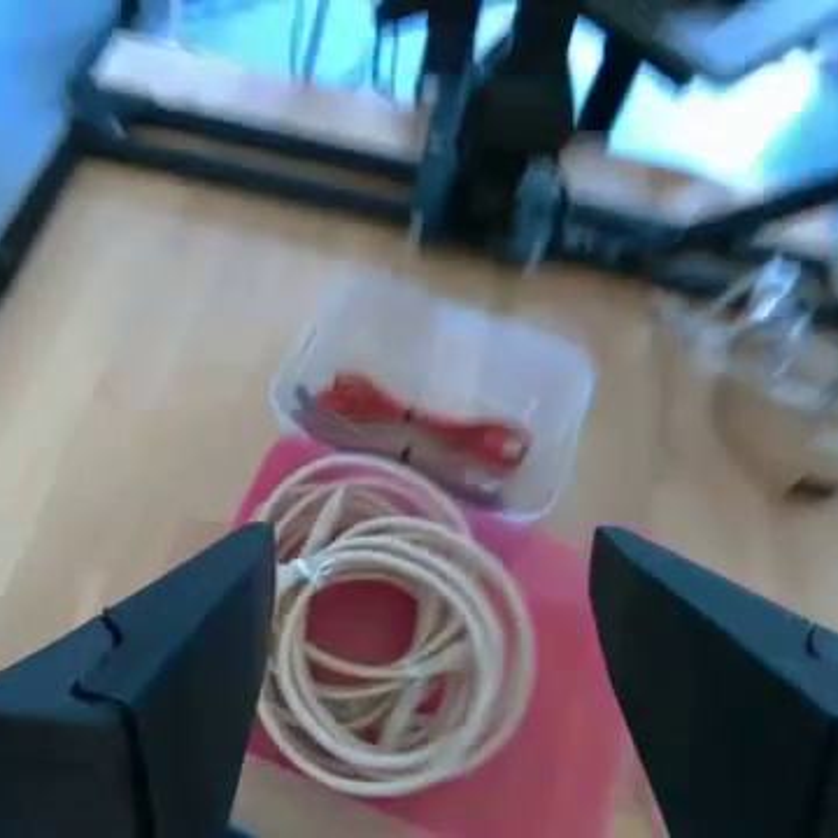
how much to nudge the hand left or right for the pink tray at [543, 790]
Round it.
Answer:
Right by 9cm.
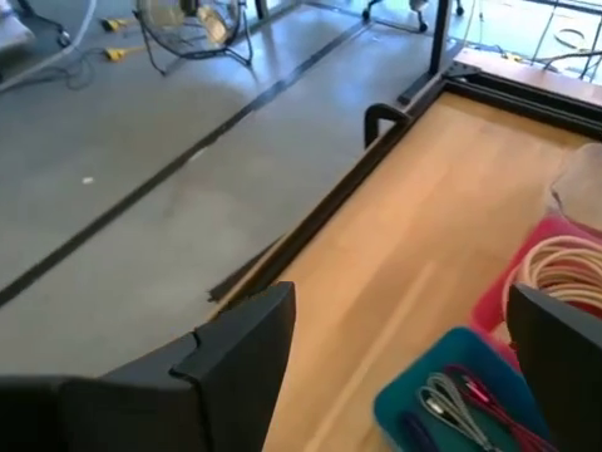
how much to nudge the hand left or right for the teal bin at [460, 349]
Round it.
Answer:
Right by 9cm.
